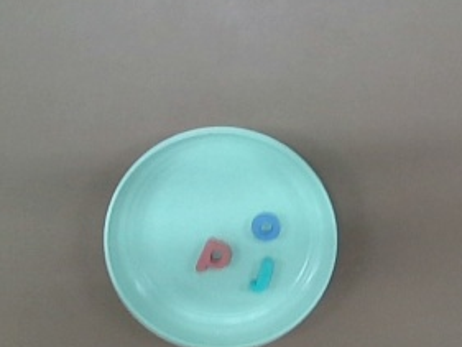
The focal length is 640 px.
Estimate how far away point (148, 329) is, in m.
0.553
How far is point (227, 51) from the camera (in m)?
0.546
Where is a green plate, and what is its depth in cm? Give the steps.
Pixel: (199, 188)
Opposite edges: (106, 239), (336, 239)
Span in the image = 336 − 106 = 230 px
Real span ≈ 19.6 cm
Depth = focal length × real span ÷ span in the image = 640 × 19.6 ÷ 230 = 54.5 cm
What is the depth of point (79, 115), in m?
0.545
